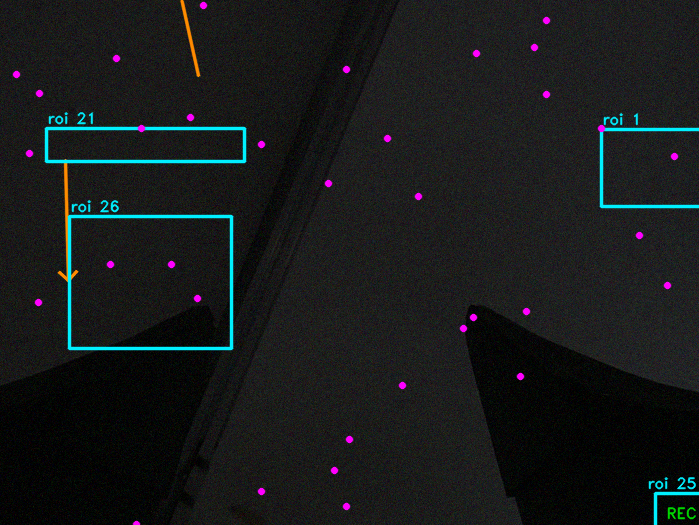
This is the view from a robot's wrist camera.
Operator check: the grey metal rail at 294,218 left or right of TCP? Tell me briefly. Pretty sure it's left.
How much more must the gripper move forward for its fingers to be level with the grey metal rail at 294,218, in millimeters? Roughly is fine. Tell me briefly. Still 188 mm.
